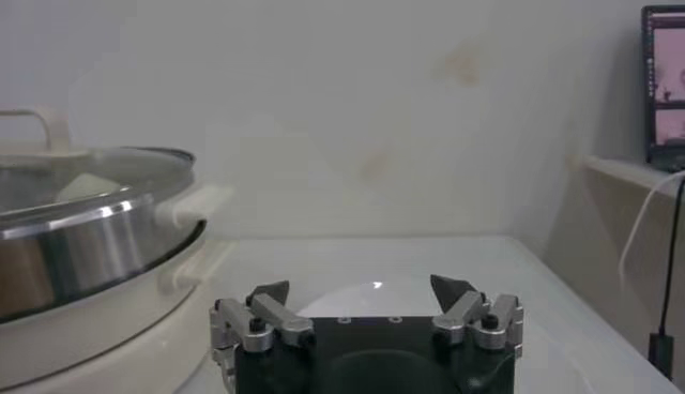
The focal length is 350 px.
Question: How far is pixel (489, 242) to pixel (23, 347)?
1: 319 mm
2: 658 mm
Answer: 2: 658 mm

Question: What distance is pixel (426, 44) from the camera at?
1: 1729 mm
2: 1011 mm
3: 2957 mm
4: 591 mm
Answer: 4: 591 mm

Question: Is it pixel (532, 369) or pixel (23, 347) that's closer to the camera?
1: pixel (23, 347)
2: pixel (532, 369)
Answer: 1: pixel (23, 347)

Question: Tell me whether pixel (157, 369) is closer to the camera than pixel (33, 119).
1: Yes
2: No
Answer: 1: Yes

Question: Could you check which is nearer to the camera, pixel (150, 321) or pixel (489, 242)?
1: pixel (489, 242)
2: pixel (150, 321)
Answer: 2: pixel (150, 321)

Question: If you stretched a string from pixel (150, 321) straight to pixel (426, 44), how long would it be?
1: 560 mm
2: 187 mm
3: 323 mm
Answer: 1: 560 mm

